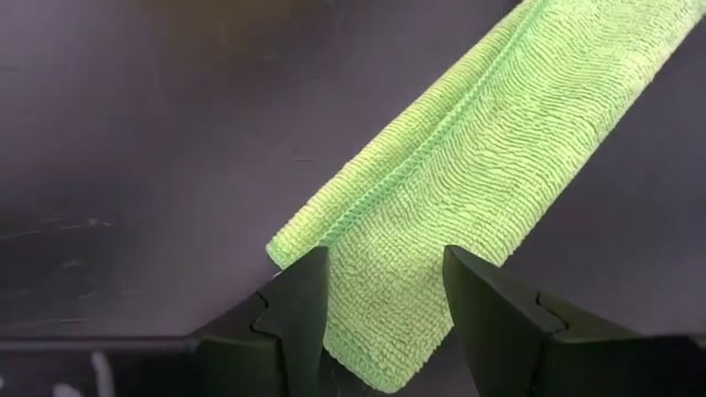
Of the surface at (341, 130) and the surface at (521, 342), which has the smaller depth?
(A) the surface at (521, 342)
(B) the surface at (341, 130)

A

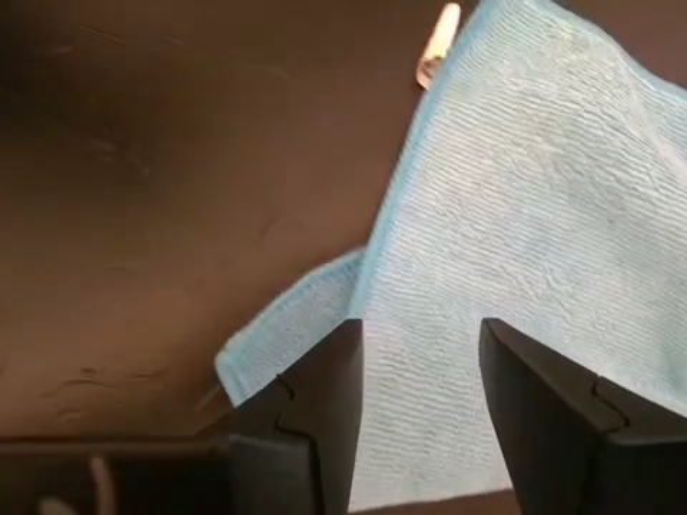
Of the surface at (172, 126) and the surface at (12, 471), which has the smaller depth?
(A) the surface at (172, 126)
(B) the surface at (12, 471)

B

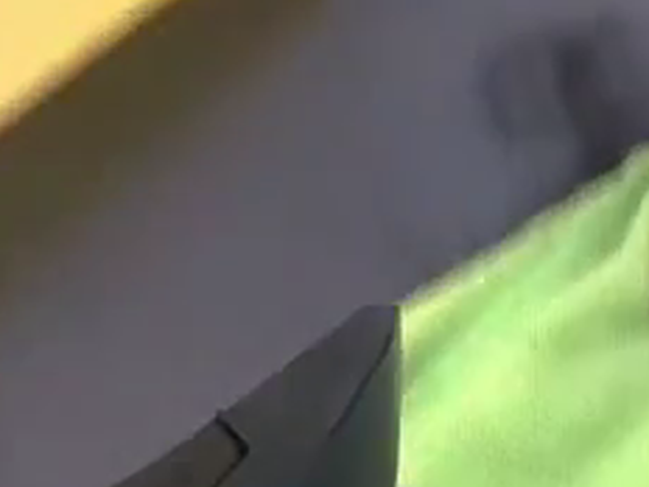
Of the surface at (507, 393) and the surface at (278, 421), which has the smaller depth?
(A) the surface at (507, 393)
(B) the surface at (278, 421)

B

